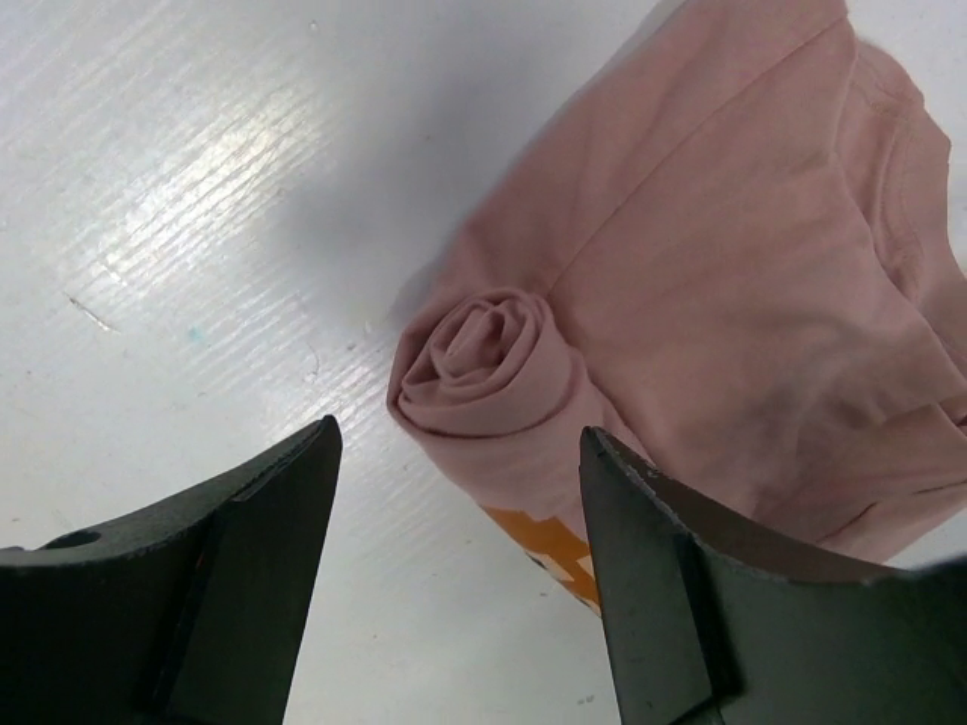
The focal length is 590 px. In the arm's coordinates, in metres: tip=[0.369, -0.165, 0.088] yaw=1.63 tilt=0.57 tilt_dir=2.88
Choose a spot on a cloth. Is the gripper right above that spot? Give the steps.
Cloth: at (710, 272)
Spot straight below the gripper: (435, 370)
Offset right in the picture ≈ 0.109 m
Offset up in the picture ≈ 0.025 m
Picture right, in the arm's axes = (cos(yaw), sin(yaw)) = (cos(1.63), sin(1.63)) = (-0.059, 0.998)
Picture up, in the arm's axes = (-sin(yaw), cos(yaw)) = (-0.998, -0.059)
Move = offset right · picture right + offset up · picture up = 0.109 · (-0.059, 0.998) + 0.025 · (-0.998, -0.059) = (-0.031, 0.107) m
New position = tip + move = (0.369, -0.165) + (-0.031, 0.107) = (0.338, -0.058) m
Distance to move = √((-0.031)² + 0.107²) = 0.111 m
Lined up (within 0.02 m)? 0.111 ≥ 0.02, so no
